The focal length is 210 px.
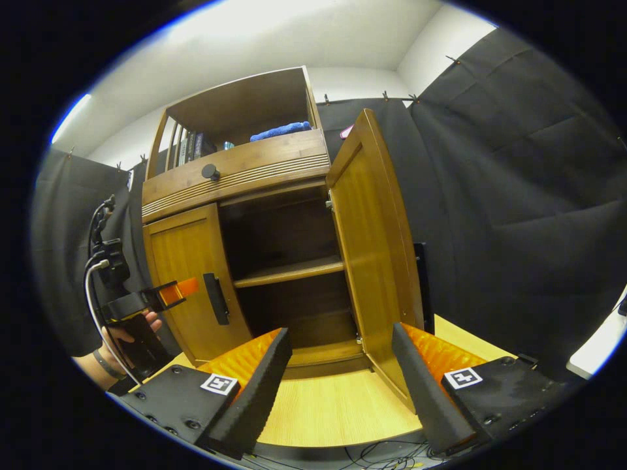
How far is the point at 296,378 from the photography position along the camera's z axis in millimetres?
470

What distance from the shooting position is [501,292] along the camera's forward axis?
72.5cm

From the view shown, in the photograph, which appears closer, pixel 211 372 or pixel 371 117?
pixel 211 372

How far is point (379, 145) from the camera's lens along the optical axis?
171 millimetres

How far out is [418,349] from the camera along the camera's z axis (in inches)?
3.49

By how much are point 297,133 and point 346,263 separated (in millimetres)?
397

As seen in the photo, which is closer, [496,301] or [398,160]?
[496,301]

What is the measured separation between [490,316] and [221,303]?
132.6 centimetres

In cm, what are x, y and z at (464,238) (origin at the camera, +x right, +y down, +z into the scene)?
(88.7, 1.9, 99.4)

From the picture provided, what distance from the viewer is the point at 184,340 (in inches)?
18.49

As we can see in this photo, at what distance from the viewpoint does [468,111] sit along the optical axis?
28.22 inches

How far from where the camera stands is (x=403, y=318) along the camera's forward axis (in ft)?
0.593

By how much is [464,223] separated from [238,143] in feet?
4.454

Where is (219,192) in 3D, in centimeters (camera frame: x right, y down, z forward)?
(-24.0, -12.3, 47.9)

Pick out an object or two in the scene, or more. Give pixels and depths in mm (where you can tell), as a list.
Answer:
- white ledge (602, 342)
- dark vertical handle (216, 298): 439 mm
- shelf (289, 271)
- round dark knob (210, 172): 445 mm
- blue cloth (279, 130): 512 mm
- brown wooden shoe cabinet (236, 176): 480 mm

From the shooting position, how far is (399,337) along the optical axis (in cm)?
11.2

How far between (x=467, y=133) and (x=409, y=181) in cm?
52.3

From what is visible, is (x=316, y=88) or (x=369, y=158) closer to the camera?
(x=369, y=158)
